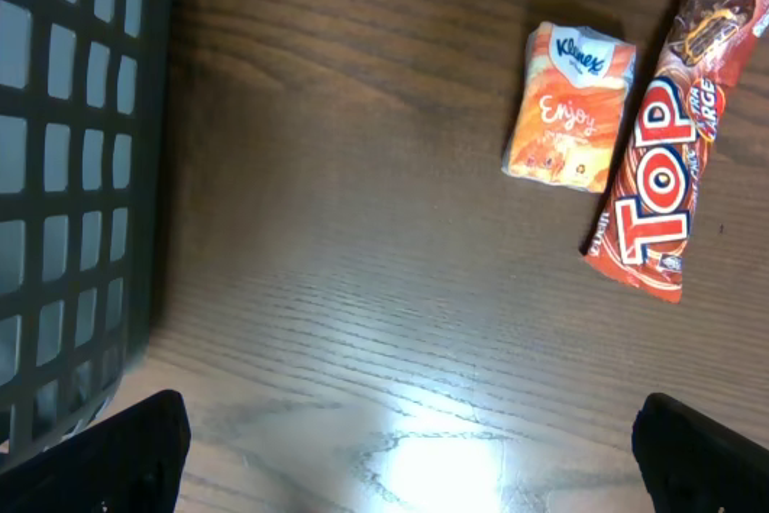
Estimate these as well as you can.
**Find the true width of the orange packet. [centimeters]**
5.0

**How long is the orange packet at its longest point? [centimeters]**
7.7

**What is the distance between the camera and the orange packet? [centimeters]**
22.6

